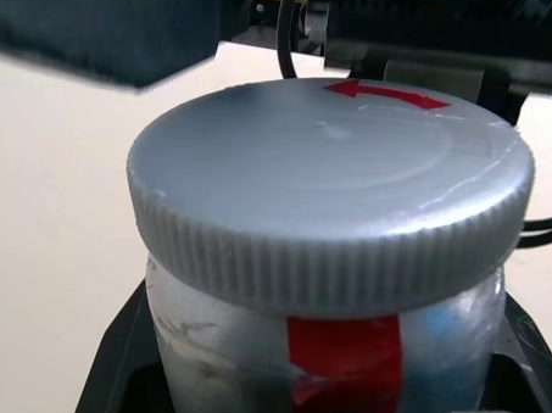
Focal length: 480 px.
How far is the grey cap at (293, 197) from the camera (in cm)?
6.4
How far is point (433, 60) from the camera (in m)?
0.115
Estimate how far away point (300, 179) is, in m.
0.064
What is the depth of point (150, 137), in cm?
7.8
